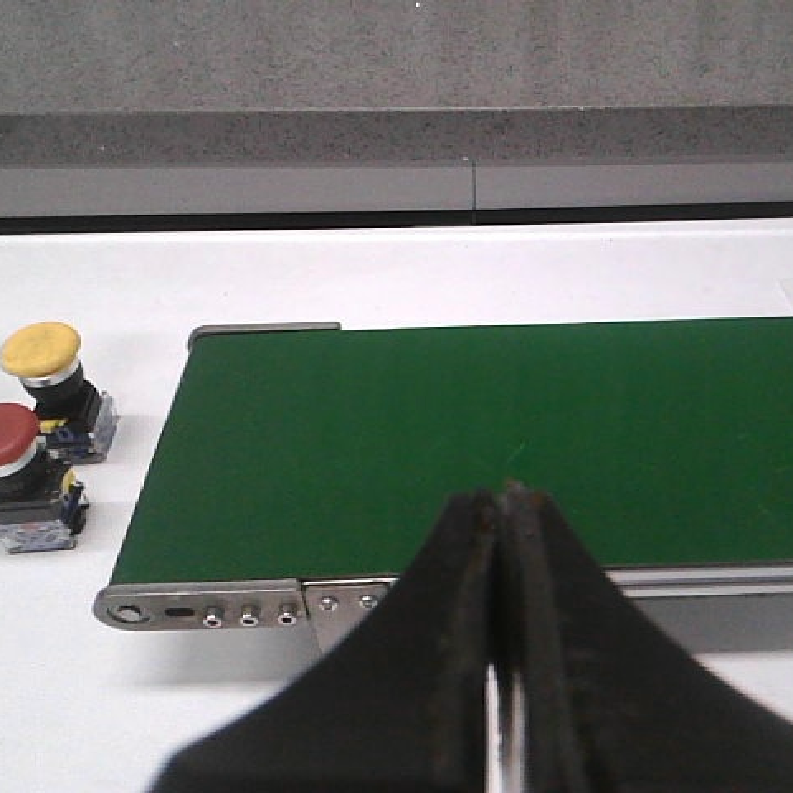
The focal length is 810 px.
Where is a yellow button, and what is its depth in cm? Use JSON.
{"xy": [40, 347], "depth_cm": 40.9}
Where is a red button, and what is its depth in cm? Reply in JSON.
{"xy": [0, 430], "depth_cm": 36.8}
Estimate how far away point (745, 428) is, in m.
0.379
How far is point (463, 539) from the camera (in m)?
0.097
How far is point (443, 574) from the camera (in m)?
0.088
